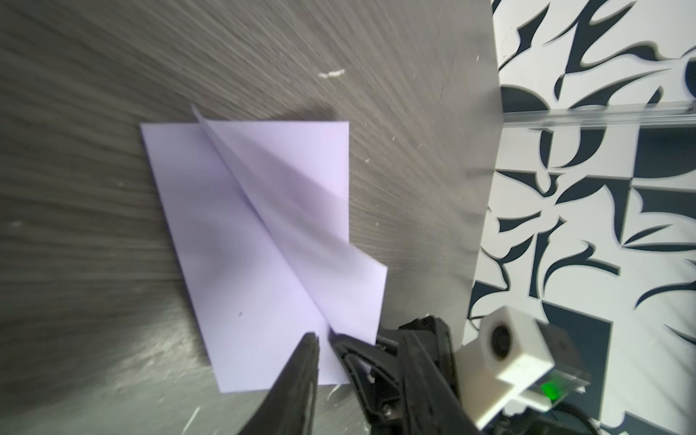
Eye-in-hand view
1. How far ahead, along the approach direction, is the slim lilac-purple paper plane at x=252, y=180 from the gripper fingers?
Something like 1.8 in.
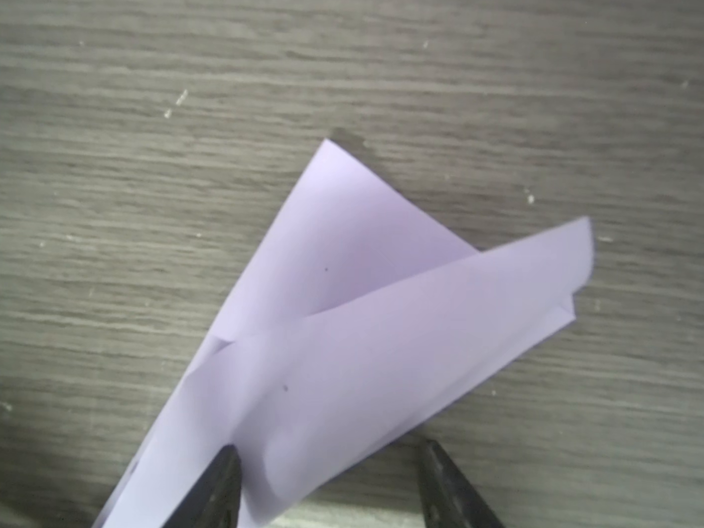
2. How far ahead, along the approach direction, is the paper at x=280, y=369 from the gripper fingers?
Something like 0.4 in.
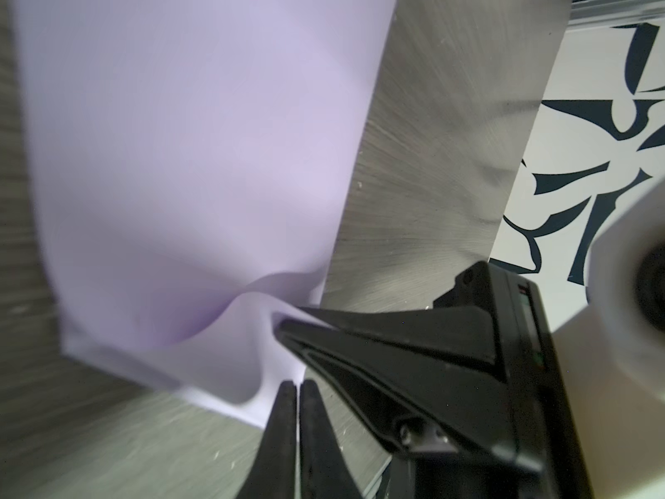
3. How far ahead, along the approach direction, is the paper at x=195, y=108 from the gripper fingers?
Something like 0.5 in.
